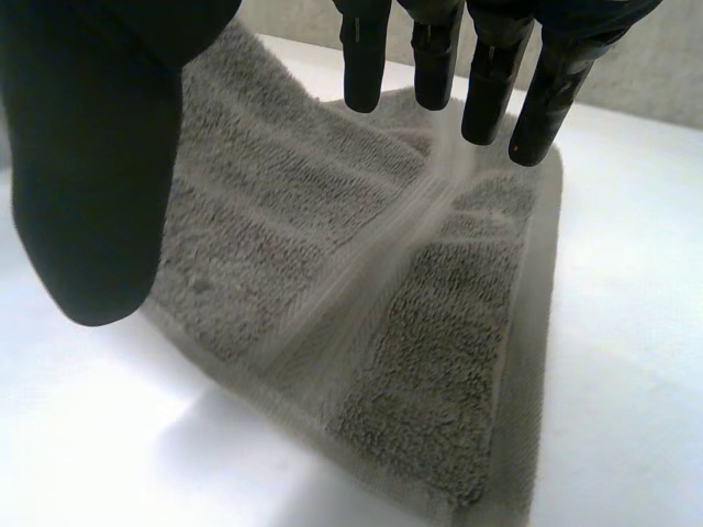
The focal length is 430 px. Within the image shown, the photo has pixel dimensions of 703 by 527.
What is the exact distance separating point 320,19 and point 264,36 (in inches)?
5.11

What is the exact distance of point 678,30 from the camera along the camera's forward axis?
0.534 meters

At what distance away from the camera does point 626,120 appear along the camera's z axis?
57.5 cm

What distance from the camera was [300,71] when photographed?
0.681 meters

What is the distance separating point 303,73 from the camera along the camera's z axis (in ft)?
2.221

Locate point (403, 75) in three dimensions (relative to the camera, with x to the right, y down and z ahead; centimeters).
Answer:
(8.9, -29.5, 68.9)

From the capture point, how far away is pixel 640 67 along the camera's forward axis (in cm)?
56.9

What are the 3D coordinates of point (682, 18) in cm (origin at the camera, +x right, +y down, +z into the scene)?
(41.1, -29.7, 52.7)

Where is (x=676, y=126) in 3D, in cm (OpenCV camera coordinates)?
(43.6, -17.7, 56.9)

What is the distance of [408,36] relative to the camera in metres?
0.711

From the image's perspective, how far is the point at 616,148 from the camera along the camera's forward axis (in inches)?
19.87

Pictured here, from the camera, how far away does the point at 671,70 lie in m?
0.554

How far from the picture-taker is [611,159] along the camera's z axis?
0.479 metres
